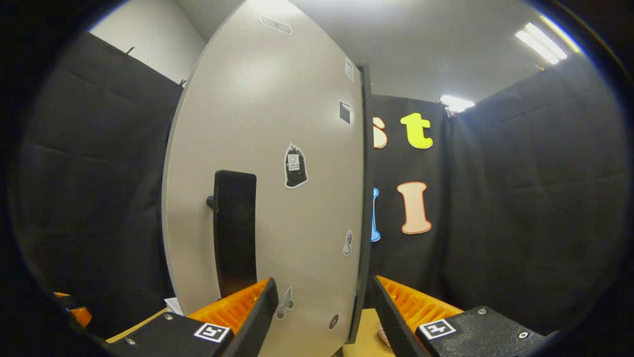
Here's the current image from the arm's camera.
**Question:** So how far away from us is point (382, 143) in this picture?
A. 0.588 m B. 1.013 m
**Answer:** B.

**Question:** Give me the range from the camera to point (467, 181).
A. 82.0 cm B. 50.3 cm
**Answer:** A.

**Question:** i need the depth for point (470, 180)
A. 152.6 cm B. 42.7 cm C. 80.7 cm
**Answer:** C.

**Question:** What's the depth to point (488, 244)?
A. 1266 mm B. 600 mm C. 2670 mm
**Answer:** B.

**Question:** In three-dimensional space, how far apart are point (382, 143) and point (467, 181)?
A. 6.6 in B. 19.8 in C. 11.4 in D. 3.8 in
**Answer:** B.

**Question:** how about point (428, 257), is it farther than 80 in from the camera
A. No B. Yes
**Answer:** A.

